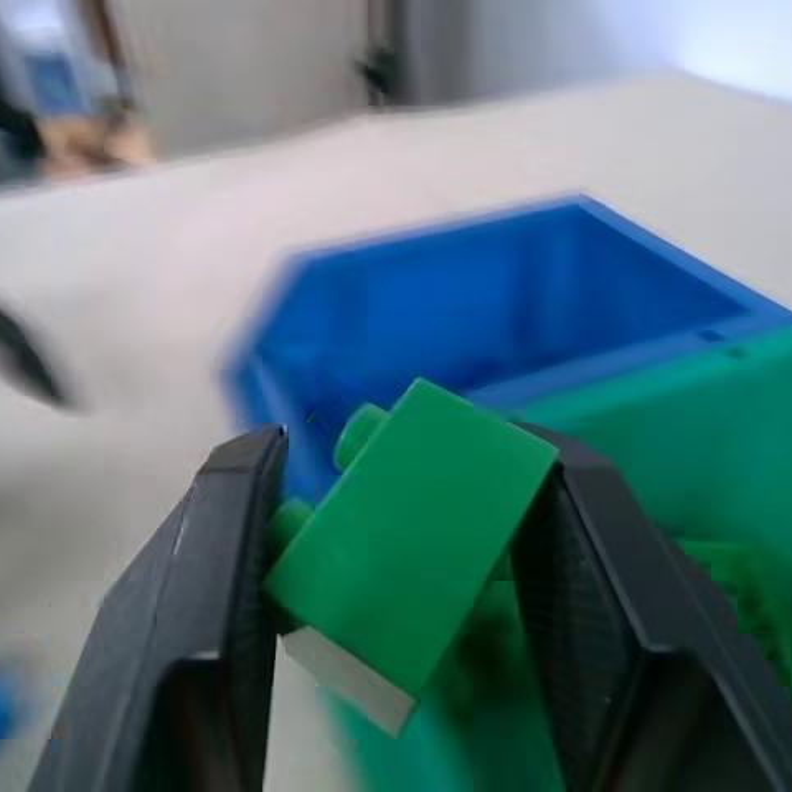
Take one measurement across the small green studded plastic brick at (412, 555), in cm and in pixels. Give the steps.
Real size: about 2.0 cm
Opposite edges: (320, 503), (480, 594)
Apparent size = sqrt((480 - 320)^2 + (594 - 503)^2) = 184 px
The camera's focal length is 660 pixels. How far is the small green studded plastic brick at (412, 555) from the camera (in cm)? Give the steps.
Depth = focal length * real size / apparent size = 660 * 2.0 / 184 = 7.2 cm
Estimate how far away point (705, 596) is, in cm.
6.0
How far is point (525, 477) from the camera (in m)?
0.076
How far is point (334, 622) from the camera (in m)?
0.069
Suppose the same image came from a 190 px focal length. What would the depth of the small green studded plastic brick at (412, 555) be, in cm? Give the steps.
Depth = focal length * real size / apparent size = 190 * 2.0 / 184 = 2.1 cm
